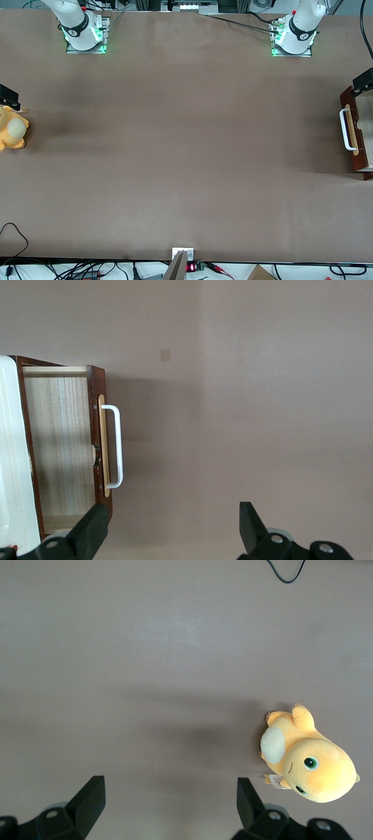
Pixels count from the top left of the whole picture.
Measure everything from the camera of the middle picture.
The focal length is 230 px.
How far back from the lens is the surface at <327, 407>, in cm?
approx. 60.3 centimetres

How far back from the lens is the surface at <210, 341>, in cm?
approx. 56.6 centimetres

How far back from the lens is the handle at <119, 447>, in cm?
approx. 44.6 centimetres

